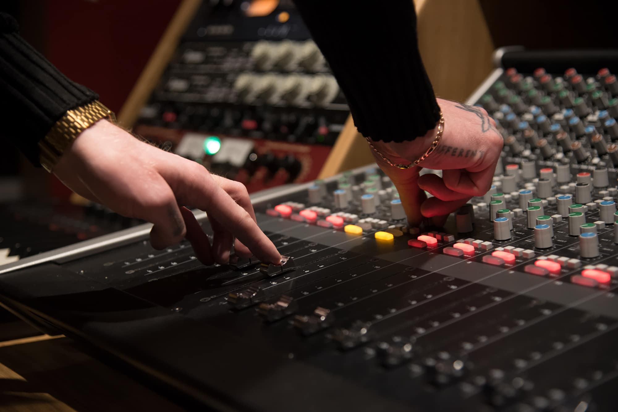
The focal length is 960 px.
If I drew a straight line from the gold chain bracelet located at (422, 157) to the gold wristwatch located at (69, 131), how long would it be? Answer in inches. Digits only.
11
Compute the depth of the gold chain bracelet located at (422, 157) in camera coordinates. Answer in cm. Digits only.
77
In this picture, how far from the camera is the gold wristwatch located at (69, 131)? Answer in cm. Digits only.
73
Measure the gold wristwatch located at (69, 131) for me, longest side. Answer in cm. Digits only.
6
